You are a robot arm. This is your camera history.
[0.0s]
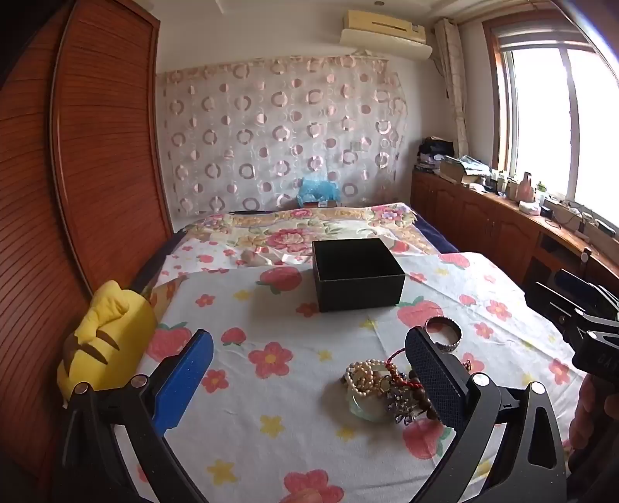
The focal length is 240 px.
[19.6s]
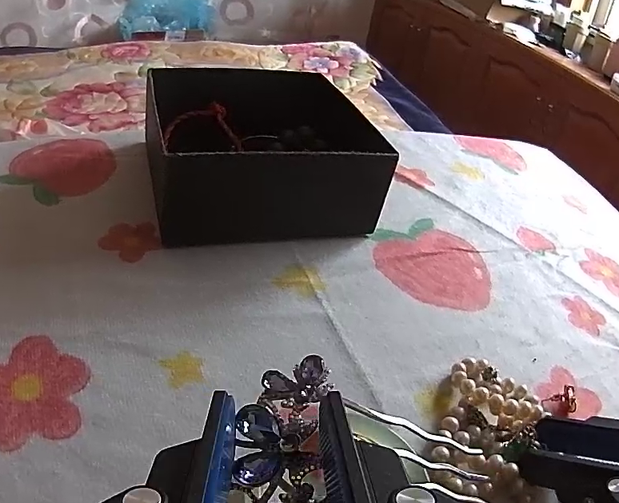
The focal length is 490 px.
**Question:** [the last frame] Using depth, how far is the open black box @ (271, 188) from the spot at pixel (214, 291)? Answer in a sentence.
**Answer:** As the crow flies, the open black box @ (271, 188) to the spot at pixel (214, 291) is 60 millimeters.

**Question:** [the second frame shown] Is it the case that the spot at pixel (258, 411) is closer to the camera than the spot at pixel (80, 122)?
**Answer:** yep

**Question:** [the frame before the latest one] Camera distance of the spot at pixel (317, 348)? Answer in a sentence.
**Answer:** The range from the camera to the spot at pixel (317, 348) is 291 millimeters.

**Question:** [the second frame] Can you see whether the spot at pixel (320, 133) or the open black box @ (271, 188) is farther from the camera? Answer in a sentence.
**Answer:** Depth comparison of the spot at pixel (320, 133) and the open black box @ (271, 188): the farther is the spot at pixel (320, 133).

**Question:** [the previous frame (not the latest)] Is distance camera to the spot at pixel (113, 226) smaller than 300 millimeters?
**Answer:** nope

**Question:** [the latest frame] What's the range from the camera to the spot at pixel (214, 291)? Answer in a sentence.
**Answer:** The camera's distance to the spot at pixel (214, 291) comes out to 236 millimeters.

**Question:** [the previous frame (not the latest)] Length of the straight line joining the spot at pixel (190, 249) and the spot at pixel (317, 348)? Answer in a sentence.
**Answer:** Measured in 3D, the distance from the spot at pixel (190, 249) to the spot at pixel (317, 348) is 940 millimeters.

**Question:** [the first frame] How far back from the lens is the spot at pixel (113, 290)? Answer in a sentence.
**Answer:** The spot at pixel (113, 290) has a depth from the camera of 437 millimeters.

